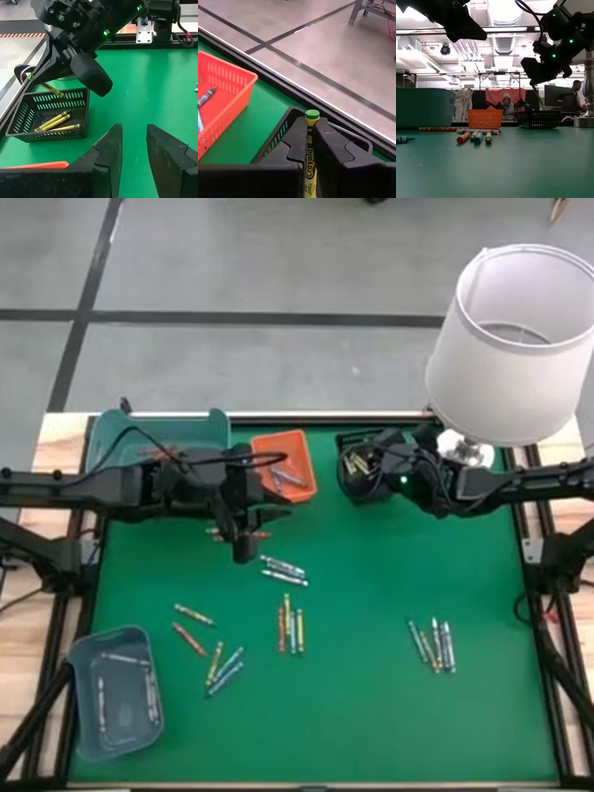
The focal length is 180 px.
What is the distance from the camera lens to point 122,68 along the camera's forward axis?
1.700ft

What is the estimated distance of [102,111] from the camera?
419mm

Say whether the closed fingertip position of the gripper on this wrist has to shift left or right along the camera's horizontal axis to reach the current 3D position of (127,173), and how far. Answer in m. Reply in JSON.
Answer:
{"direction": "right", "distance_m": 0.028}

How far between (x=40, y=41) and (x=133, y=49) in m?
2.238

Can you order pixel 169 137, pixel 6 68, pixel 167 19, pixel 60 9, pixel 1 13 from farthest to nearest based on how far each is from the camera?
pixel 1 13 > pixel 6 68 > pixel 167 19 > pixel 60 9 > pixel 169 137

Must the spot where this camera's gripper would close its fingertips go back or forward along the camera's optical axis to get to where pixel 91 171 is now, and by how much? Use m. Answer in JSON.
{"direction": "back", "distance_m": 0.072}

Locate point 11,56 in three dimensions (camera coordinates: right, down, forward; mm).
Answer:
(-1092, -531, 2380)

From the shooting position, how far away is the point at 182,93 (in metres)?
0.413

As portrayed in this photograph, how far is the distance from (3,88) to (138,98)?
1.873 meters

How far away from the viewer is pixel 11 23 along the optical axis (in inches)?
122.06

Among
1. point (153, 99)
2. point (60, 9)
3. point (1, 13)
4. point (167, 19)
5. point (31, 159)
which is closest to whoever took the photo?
point (60, 9)

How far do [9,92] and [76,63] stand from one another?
1878 millimetres

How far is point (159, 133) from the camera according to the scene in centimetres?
8.7

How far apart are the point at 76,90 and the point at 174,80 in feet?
0.830

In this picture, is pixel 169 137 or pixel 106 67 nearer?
pixel 169 137

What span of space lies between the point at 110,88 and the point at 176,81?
271 millimetres

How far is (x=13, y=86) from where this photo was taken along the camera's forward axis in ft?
6.415

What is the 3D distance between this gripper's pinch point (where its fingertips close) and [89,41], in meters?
0.186

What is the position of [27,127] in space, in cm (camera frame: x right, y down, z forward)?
(-15.5, 6.4, 40.9)

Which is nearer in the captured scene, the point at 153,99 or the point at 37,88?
the point at 153,99

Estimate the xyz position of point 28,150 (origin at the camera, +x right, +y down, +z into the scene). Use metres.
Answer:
(-0.145, 0.105, 0.384)

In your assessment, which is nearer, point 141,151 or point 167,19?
point 141,151

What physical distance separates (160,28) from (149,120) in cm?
30.6

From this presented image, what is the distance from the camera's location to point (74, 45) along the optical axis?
25.8 cm

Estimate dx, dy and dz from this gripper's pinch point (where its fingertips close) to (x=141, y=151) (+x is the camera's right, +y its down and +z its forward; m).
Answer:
(0.060, 0.081, 0.227)

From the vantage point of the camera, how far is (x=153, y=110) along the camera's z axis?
0.396 meters

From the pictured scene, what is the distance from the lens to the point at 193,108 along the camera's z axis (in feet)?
1.244
